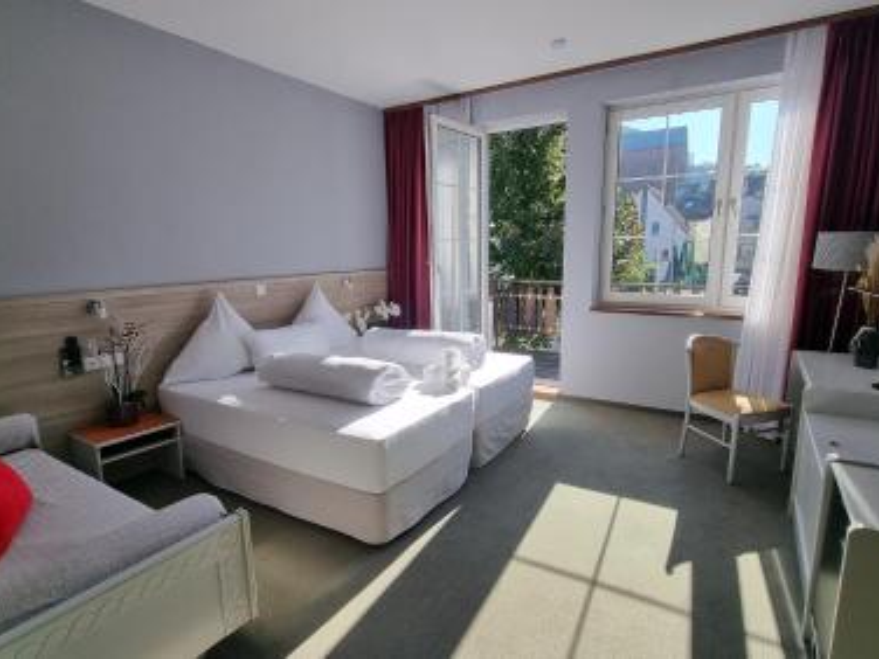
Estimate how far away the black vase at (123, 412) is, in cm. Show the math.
Edge pixels: (105, 413), (141, 413)
Physical size ~ 20.2 cm
Size in pixels = 141 - 105 = 36 px
Focal length ~ 490 px
Distance = focal length * physical size / size in pixels = 490 * 20.2 / 36 = 274.9 cm
